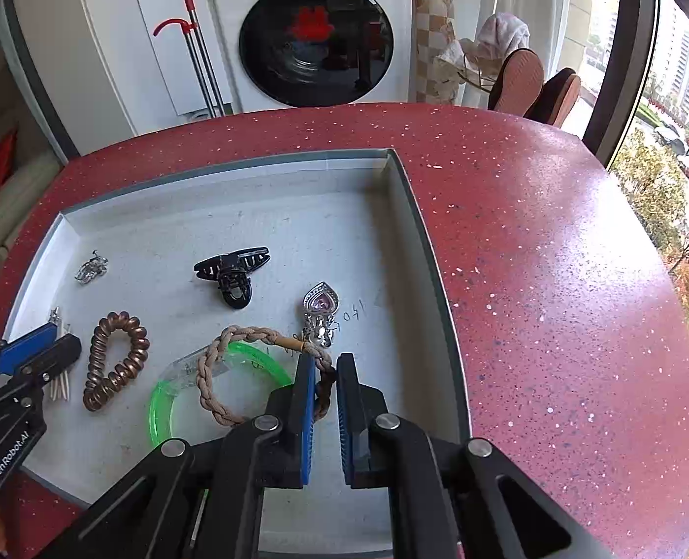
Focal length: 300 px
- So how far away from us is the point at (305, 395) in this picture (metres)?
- 0.085 metres
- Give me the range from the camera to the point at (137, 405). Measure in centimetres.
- 12.4 centimetres
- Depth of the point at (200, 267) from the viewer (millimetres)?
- 155 millimetres
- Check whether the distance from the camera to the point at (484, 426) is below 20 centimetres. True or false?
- true
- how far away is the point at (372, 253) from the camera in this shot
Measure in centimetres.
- 17.6 centimetres
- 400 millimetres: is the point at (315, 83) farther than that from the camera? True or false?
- true
